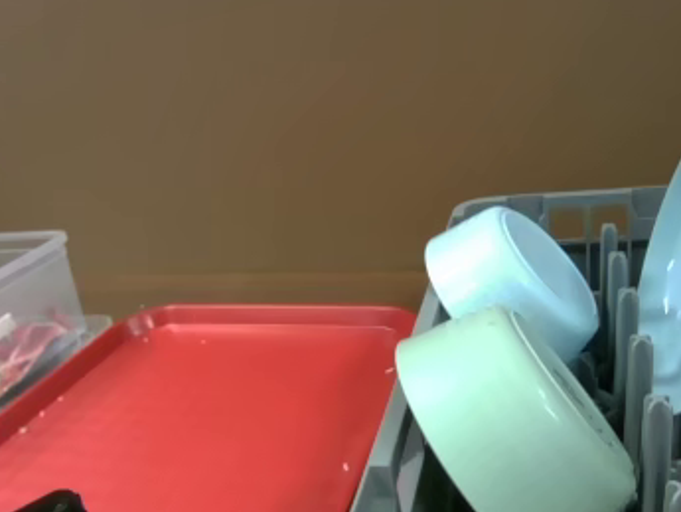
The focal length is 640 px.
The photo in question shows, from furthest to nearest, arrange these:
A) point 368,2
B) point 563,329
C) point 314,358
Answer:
point 368,2, point 314,358, point 563,329

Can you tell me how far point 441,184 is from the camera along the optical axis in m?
0.614

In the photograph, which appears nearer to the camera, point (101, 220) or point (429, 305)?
point (429, 305)

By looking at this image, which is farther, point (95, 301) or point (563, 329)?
point (95, 301)

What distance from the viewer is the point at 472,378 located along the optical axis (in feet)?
0.763

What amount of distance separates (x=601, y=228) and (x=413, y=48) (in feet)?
0.757

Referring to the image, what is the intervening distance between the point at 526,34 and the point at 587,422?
0.407 metres

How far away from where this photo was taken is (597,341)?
41.3 cm

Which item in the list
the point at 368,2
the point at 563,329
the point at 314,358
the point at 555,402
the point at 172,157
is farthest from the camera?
the point at 172,157

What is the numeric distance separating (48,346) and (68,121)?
269 mm

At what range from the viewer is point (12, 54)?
71.2cm

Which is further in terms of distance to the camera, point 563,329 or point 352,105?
point 352,105

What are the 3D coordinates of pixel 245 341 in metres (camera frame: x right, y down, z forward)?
(-0.081, 0.075, 0.565)

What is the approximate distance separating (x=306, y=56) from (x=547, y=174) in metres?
0.249

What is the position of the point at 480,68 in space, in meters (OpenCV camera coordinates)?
(0.125, -0.164, 0.563)

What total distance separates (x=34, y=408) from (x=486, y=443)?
41.1cm

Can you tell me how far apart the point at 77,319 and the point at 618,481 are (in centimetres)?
52.4

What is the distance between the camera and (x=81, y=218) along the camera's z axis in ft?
2.522

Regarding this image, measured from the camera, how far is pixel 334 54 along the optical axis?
601mm

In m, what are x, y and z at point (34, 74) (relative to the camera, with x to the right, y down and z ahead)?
(-0.320, -0.191, 0.713)

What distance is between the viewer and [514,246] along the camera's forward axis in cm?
34.8

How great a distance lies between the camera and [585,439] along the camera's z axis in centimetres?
21.9

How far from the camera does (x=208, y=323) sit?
609 millimetres
